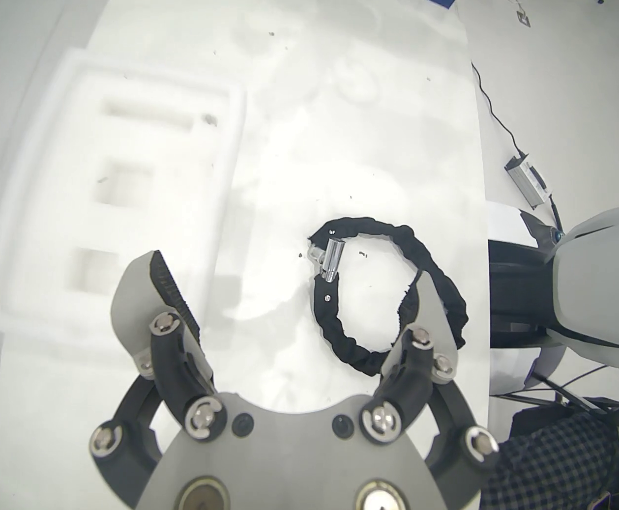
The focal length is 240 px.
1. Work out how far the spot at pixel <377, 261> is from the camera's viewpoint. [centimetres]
~31.6 centimetres.
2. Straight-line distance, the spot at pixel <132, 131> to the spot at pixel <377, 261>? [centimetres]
~32.2 centimetres.
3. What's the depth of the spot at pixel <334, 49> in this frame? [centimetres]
~35.6 centimetres.
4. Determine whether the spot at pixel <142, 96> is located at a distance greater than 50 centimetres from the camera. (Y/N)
N.
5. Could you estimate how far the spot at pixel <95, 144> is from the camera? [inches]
~8.7 inches.
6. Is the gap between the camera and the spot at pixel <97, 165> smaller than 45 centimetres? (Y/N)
Y.
